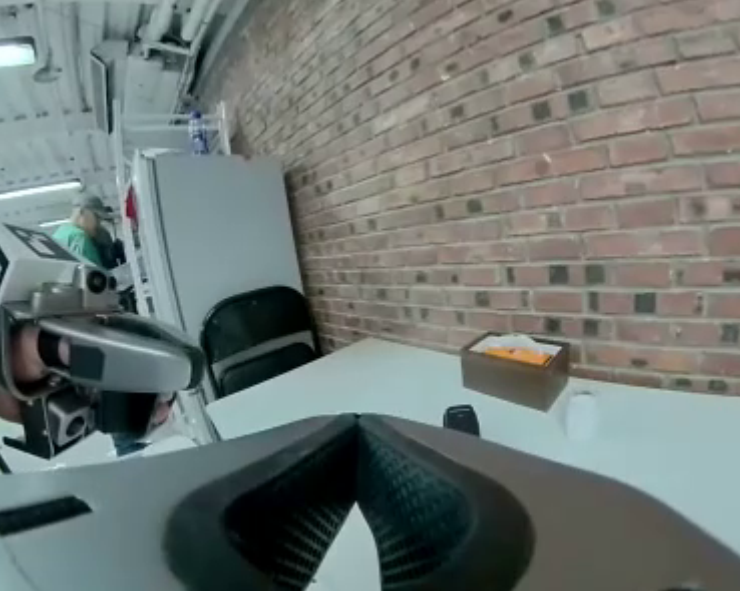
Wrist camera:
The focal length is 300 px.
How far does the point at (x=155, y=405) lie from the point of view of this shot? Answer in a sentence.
The point at (x=155, y=405) appears at a camera distance of 7.0 inches.
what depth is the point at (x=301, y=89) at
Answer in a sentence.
The camera sees the point at (x=301, y=89) at a depth of 41.6 inches.
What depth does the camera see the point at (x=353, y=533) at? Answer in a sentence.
The image puts the point at (x=353, y=533) at a depth of 14.4 inches.
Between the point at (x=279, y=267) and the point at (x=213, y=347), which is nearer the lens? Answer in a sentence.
In this photo, of the point at (x=213, y=347) and the point at (x=279, y=267), the one closer to the camera is the point at (x=213, y=347).
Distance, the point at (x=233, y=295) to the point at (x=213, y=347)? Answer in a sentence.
The point at (x=233, y=295) and the point at (x=213, y=347) sit about 8.0 inches from each other.
